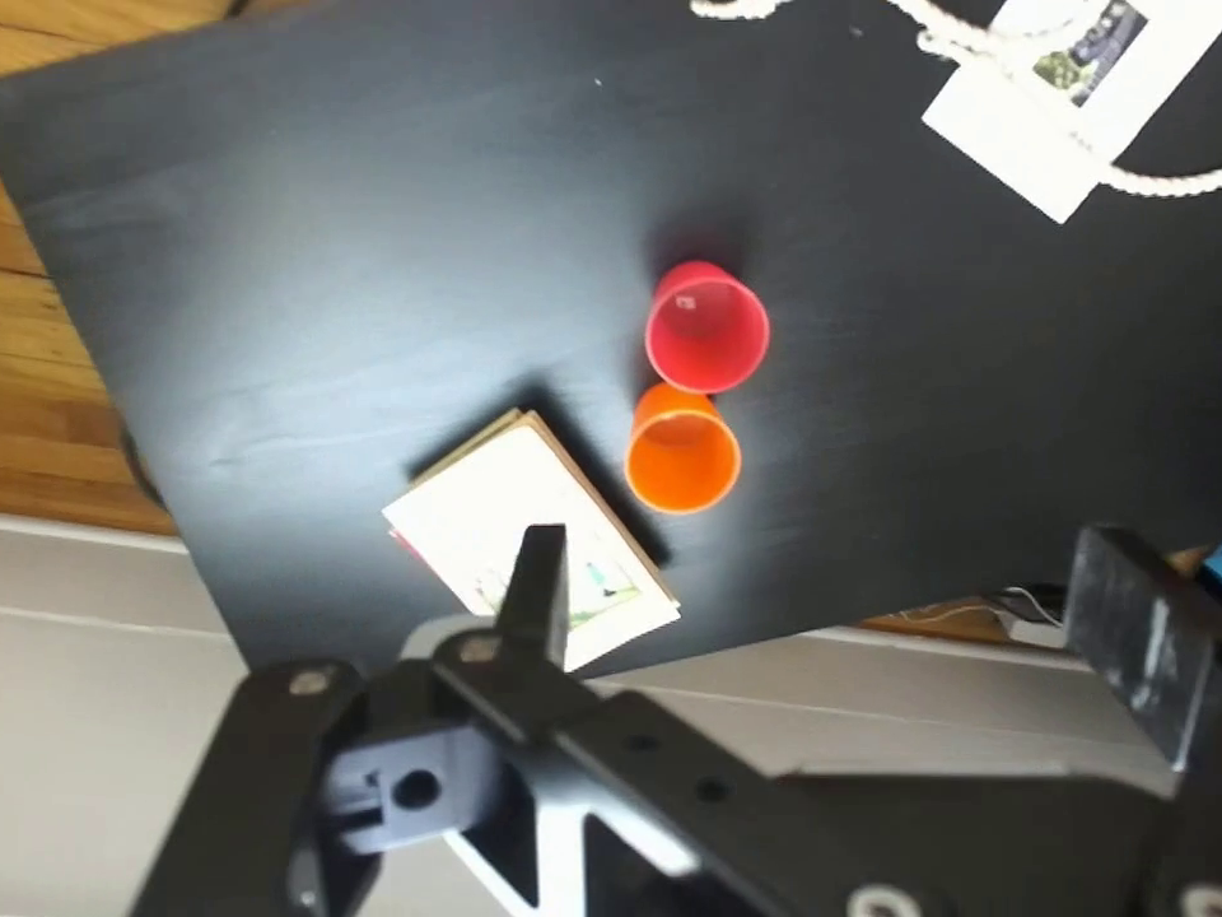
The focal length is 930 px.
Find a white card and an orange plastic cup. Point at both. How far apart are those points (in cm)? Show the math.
White card: at (1101, 84), depth: about 60.4 cm
Orange plastic cup: at (682, 462), depth: about 65.6 cm
Gap across the image: about 36.3 cm
Depth gap = 65.6 - 60.4 = 5.2 cm
Total distance = sqrt(gap across the image^2 + depth gap^2) = sqrt(36.3^2 + 5.2^2) = 36.7 cm
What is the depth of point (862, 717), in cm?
136.5
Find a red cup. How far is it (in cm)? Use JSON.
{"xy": [705, 322], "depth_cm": 66.5}
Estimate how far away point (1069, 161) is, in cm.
62.7
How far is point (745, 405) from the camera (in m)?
0.70
